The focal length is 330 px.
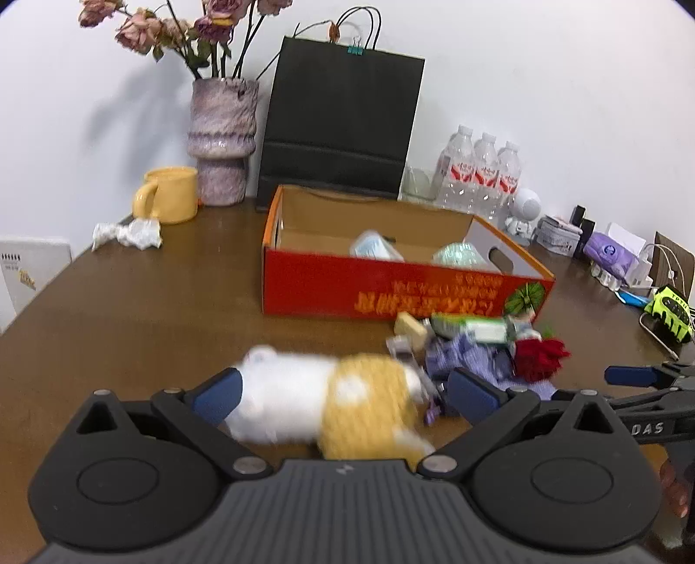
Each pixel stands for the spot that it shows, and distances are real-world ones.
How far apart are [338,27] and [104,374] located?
0.623m

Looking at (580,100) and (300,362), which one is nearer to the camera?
(300,362)

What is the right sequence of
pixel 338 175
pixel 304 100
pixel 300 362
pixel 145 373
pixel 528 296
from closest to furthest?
pixel 300 362, pixel 145 373, pixel 528 296, pixel 304 100, pixel 338 175

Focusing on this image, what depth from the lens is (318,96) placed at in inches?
19.00

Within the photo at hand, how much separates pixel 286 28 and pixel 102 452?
0.709m

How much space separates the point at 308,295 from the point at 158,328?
0.144m

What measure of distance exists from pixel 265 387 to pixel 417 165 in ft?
2.067

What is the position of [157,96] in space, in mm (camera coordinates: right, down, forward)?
(-405, -422, 520)

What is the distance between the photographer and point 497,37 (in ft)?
1.652

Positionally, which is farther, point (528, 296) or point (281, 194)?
point (281, 194)

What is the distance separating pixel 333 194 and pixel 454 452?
0.452 m

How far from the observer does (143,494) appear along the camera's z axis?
0.043 m

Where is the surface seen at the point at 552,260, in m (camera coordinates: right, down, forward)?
(0.487, -0.073, 0.651)

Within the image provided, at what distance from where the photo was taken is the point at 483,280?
12.23 inches

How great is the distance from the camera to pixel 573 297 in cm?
48.3

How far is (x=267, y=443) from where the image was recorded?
186mm

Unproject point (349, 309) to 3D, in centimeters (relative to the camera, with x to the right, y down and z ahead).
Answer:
(0.3, 1.8, 31.2)

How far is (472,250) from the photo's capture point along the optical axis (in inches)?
15.55

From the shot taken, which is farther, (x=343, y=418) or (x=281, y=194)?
(x=281, y=194)

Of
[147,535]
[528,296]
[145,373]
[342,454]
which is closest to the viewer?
[147,535]

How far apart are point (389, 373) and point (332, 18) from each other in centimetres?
66.7

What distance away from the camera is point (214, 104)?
45.0 centimetres

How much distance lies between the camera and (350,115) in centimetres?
50.2
